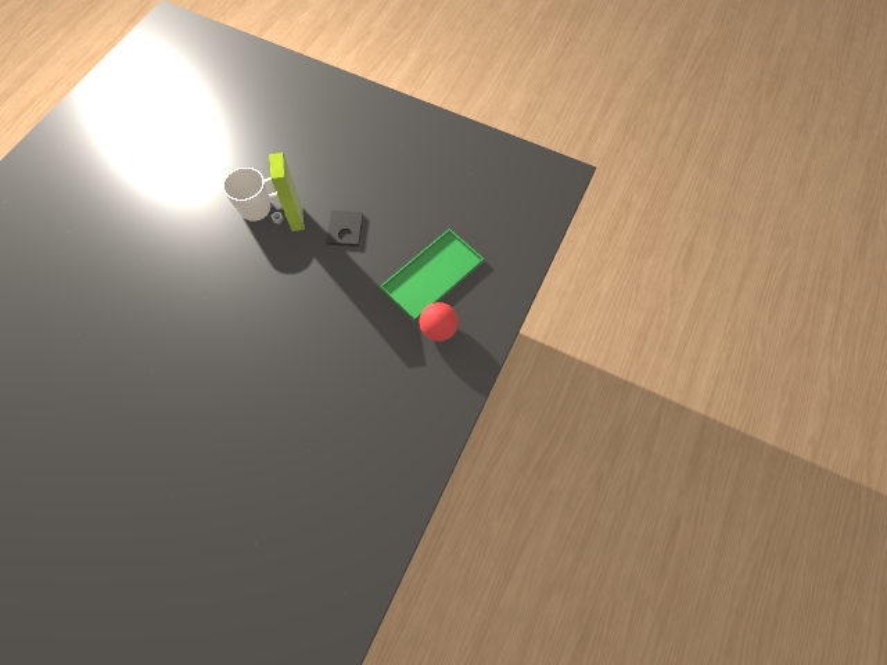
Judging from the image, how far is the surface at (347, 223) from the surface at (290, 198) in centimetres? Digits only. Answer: 12.4
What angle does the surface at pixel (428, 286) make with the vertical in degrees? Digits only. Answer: 90
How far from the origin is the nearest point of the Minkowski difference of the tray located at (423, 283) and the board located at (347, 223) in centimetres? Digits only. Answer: 9.5
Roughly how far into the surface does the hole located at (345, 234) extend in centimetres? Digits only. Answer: 0.6
